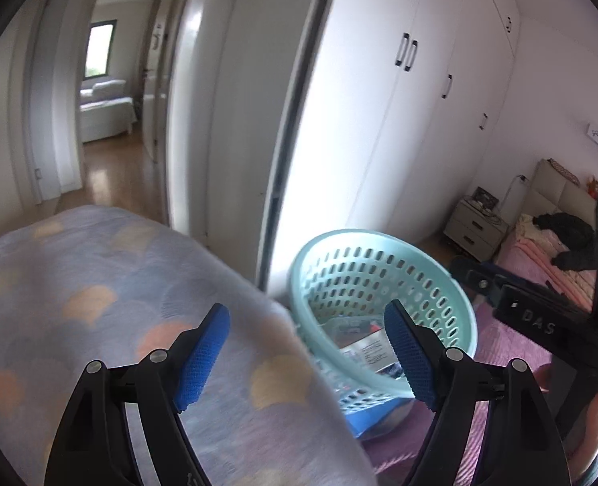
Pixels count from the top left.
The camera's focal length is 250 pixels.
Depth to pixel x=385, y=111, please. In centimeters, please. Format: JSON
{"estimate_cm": 67.5}

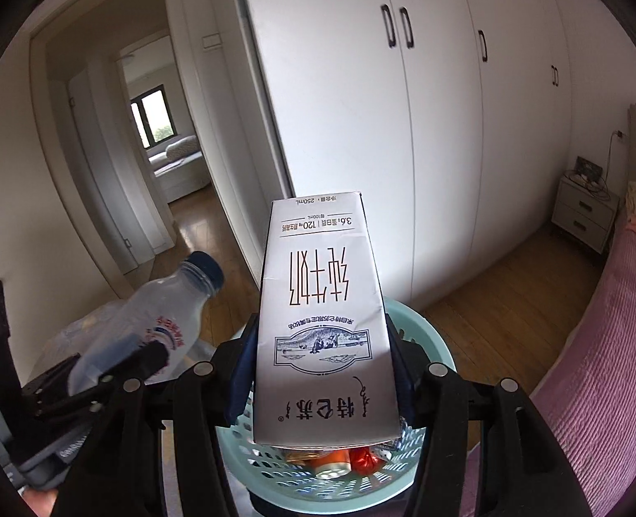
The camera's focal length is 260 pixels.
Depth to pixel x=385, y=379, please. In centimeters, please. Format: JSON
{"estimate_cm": 8.4}

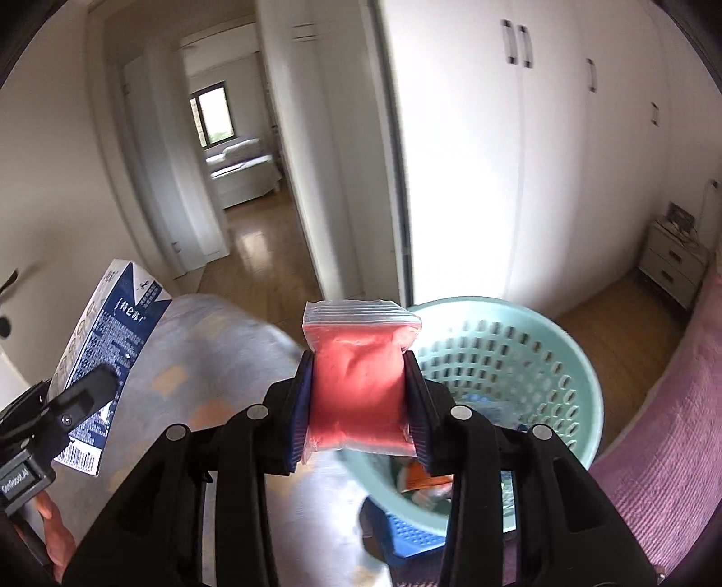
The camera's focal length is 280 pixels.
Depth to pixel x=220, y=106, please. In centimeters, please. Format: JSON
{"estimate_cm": 370.1}

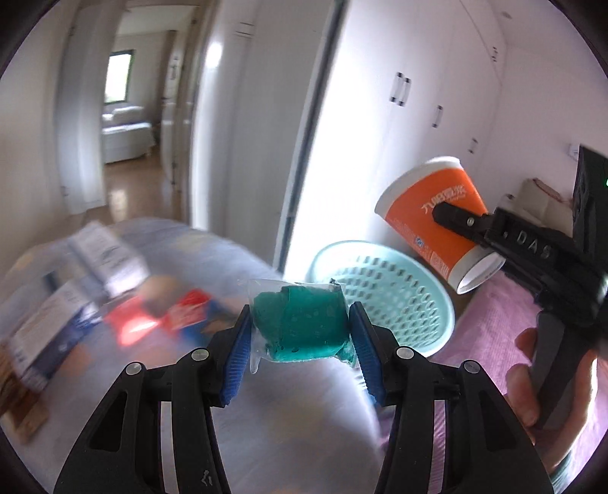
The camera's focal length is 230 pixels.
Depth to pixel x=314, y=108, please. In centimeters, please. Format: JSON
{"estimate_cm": 55.0}

